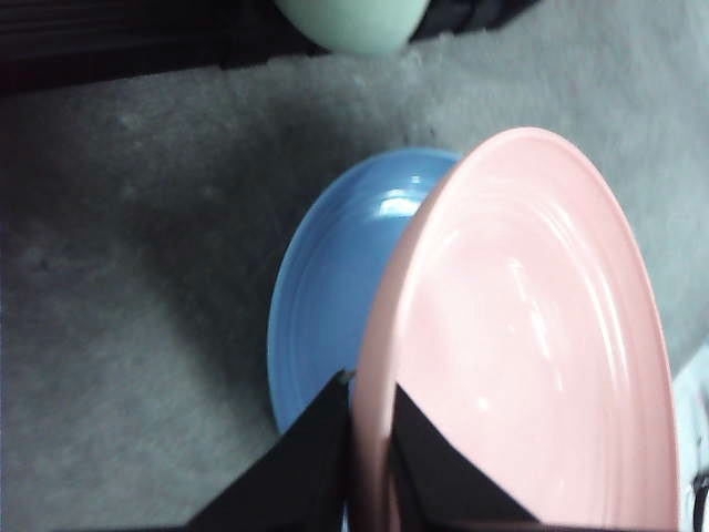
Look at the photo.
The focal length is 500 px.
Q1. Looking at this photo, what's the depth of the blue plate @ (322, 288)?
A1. It's 24.3 centimetres away.

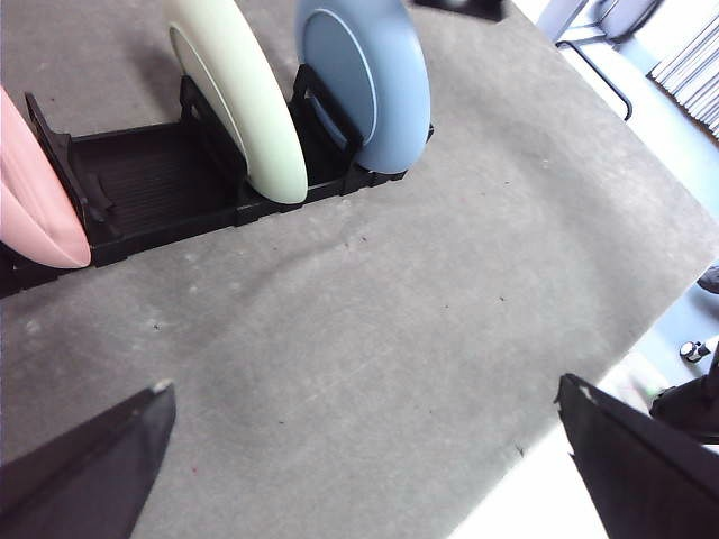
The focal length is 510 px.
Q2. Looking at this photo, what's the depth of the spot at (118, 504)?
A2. It's 10.0 centimetres away.

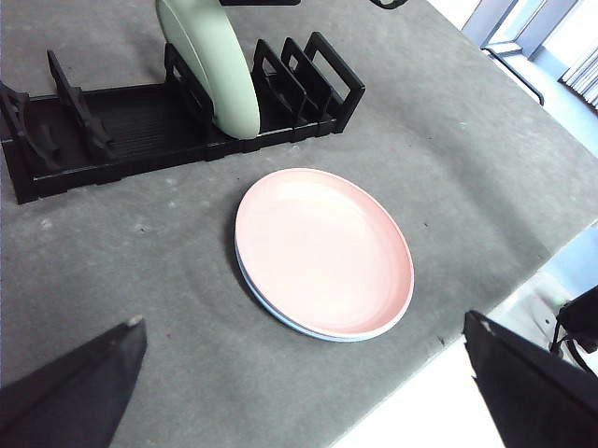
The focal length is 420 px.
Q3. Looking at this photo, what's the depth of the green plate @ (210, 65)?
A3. It's 37.8 centimetres away.

